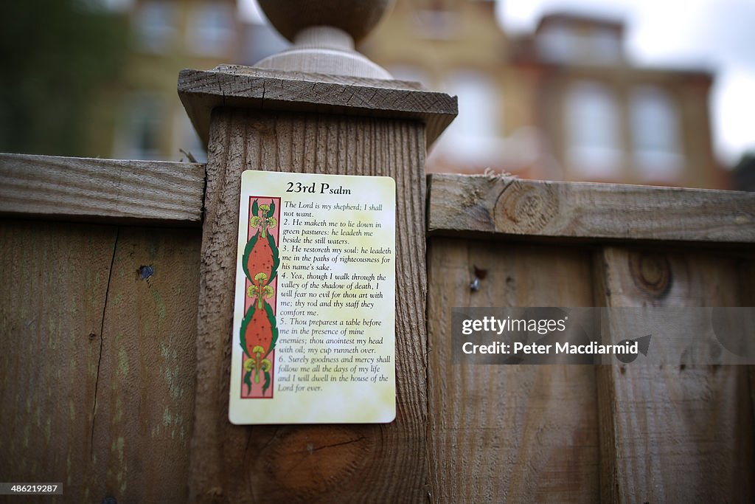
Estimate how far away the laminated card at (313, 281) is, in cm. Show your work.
Opposite edges: (313, 173), (312, 424)
True span ≈ 8.3 cm
Span in pixels = √((313 − 312)² + (424 − 173)²) = 251 px
Focal length ≈ 620 px
Distance = focal length × true span ÷ span in pixels = 620 × 8.3 ÷ 251 = 20.5 cm
